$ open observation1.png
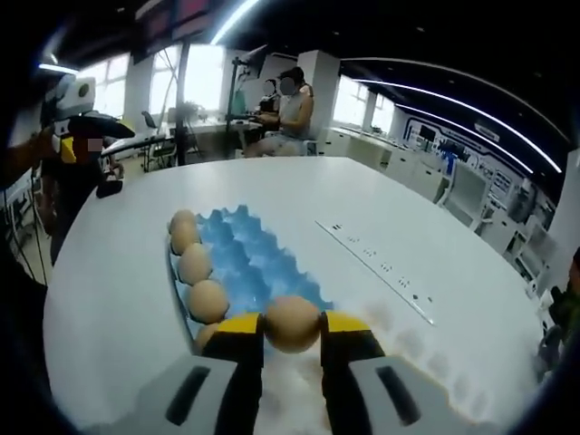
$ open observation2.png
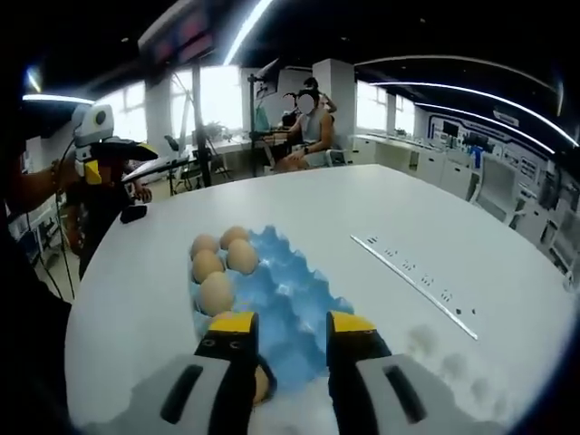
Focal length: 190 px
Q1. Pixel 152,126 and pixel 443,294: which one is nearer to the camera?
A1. pixel 443,294

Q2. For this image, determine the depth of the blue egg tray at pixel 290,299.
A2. 18.4 centimetres

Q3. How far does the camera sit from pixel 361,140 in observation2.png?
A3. 288.6 centimetres

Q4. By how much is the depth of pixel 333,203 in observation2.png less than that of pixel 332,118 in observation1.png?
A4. 365.9 centimetres

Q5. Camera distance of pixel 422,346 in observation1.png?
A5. 14.5 centimetres

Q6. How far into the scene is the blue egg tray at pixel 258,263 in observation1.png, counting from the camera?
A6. 21.5 centimetres

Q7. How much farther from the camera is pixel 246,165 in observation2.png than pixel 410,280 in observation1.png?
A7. 194.9 centimetres

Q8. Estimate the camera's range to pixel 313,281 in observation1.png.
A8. 21.3 centimetres

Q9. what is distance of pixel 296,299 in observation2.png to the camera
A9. 18.9 centimetres

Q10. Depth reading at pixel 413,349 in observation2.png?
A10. 14.3 centimetres

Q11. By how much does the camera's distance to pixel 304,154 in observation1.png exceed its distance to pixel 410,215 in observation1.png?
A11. 140.7 centimetres

